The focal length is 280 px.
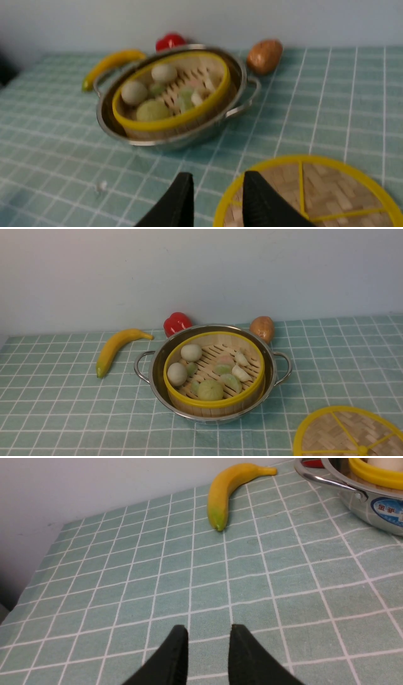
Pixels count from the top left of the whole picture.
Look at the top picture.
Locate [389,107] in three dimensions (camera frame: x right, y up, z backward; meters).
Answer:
(0.260, 0.017, -0.409)

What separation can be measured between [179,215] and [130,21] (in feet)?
2.380

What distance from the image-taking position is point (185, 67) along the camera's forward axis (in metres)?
0.568

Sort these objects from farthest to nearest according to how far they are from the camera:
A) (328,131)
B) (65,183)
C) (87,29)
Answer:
(87,29) → (65,183) → (328,131)

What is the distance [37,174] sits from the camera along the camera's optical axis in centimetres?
56.4

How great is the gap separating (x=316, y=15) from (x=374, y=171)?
0.314 m

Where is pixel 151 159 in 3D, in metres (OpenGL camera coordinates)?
(-0.097, -0.071, -0.496)

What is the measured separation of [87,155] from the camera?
555 mm

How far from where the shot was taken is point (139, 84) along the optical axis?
0.546 meters

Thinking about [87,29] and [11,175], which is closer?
[11,175]

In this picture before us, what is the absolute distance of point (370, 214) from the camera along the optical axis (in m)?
0.311

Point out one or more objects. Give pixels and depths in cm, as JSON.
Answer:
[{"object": "lid", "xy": [314, 195], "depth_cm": 34.2}]

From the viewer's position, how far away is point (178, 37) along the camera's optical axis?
0.646m

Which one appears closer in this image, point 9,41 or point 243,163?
point 243,163

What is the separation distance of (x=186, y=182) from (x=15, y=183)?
0.607 metres

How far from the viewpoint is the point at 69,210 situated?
0.482m

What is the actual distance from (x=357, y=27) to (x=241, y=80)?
0.835 ft

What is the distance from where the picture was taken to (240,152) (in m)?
0.441
